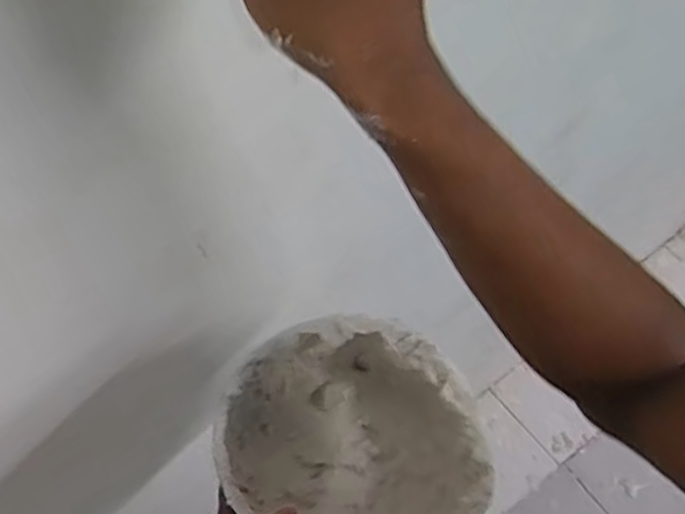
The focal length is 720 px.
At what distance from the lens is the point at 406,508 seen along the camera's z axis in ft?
1.729

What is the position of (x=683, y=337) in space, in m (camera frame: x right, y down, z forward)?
(0.176, 0.042, 0.355)

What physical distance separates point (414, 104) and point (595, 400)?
0.661ft

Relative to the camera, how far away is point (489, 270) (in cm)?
33.5

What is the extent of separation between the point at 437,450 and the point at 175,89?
0.326 meters

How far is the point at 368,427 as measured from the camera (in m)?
0.562

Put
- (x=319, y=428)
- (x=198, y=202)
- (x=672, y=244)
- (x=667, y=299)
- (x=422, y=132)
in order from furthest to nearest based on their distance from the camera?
(x=672, y=244) > (x=319, y=428) > (x=198, y=202) > (x=667, y=299) > (x=422, y=132)

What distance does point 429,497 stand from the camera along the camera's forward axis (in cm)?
52.6

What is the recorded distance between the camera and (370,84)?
25.7 cm

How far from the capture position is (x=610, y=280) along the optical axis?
340mm

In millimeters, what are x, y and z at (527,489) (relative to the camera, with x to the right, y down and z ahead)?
(348, 438, 1312)

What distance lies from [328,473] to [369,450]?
0.036 meters

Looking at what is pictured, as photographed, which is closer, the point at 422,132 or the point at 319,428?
the point at 422,132

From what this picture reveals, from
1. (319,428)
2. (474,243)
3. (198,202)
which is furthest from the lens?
(319,428)

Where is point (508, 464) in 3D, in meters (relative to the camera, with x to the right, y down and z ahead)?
(0.314, 0.392, 1.324)

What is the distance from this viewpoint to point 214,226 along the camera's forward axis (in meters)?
0.521

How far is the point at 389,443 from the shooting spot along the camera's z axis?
21.82 inches

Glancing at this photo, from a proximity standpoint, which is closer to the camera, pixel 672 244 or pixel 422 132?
pixel 422 132

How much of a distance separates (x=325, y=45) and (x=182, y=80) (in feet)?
0.581

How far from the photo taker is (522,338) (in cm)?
36.0

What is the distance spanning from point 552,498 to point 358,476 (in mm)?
874

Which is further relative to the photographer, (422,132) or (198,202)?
(198,202)

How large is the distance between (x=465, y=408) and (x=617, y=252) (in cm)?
20.1
